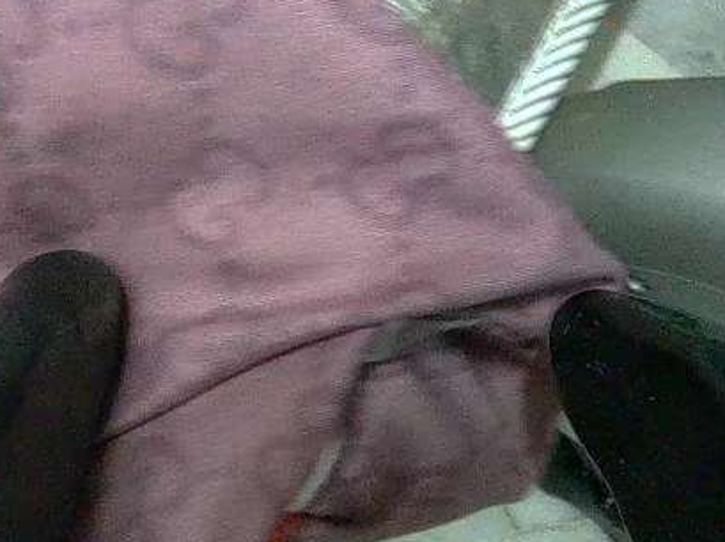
Along the camera's viewing axis, pixel (532, 174) is 108mm out.
A string stretched from pixel (272, 456) to pixel (396, 259) would measure 32mm.
The range from the camera to pixel (272, 456) is 97mm.
